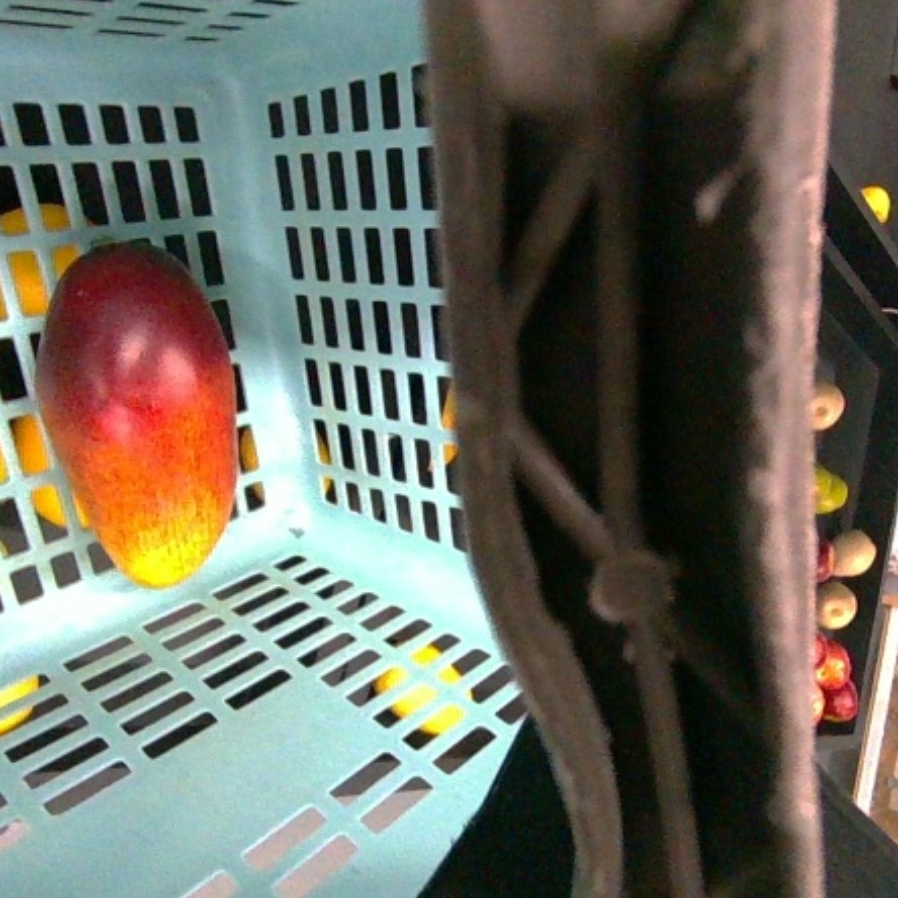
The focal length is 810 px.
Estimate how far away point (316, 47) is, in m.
0.265
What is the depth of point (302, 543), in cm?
35.9
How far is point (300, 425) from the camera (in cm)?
35.0
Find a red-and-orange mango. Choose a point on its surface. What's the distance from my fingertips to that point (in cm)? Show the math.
Where the fingertips would meet: at (621, 613), depth ≈ 10.2 cm
Red-and-orange mango: at (136, 415), depth ≈ 25.2 cm
Forward = object depth - fingertip depth = 25.2 - 10.2 = 15.0 cm
Right of the fingertips ≈ -13.6 cm
Down from the fingertips ≈ -3.4 cm
Distance = √(forward² + right² + down²) = √(15.0² + (-13.6)² + (-3.4)²) = 20.5 cm
